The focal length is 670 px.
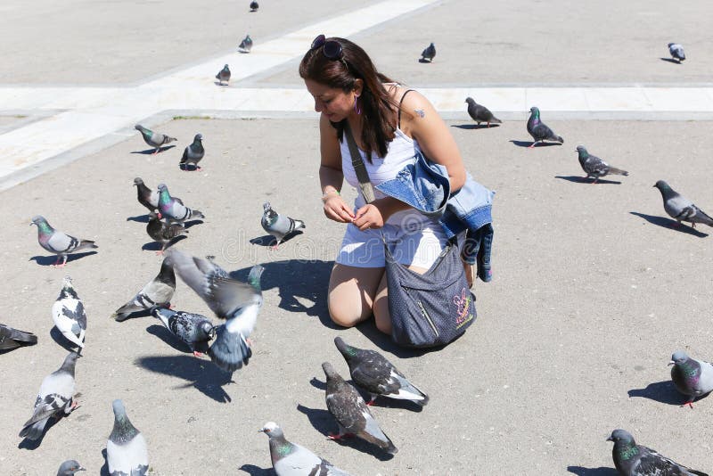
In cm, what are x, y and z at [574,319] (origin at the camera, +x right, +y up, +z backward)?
(159, -60, -491)

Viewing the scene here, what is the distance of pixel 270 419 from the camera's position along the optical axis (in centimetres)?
408

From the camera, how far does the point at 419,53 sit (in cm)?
1360

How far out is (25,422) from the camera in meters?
4.09

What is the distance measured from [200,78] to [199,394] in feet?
29.6

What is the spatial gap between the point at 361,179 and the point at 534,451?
6.75 feet

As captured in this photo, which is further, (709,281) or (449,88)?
(449,88)

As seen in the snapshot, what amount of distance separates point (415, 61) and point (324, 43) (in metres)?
9.35

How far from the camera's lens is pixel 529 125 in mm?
8531

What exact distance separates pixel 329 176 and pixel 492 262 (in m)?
1.67

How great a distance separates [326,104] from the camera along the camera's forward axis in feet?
13.9

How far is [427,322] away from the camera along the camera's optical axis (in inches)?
175

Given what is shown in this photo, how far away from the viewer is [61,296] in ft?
16.6

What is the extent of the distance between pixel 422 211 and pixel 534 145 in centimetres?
484

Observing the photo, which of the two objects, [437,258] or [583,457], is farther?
[437,258]

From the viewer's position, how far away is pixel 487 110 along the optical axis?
29.9 feet

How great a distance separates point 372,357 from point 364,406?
0.39m

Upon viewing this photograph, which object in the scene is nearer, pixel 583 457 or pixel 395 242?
pixel 583 457

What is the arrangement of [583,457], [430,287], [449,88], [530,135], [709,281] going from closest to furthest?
[583,457]
[430,287]
[709,281]
[530,135]
[449,88]

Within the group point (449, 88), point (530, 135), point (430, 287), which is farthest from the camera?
point (449, 88)

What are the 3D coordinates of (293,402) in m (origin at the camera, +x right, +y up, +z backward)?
(-0.39, -1.03, -4.23)

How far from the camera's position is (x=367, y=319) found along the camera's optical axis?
197 inches

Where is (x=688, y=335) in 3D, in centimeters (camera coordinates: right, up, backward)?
(230, -68, -466)
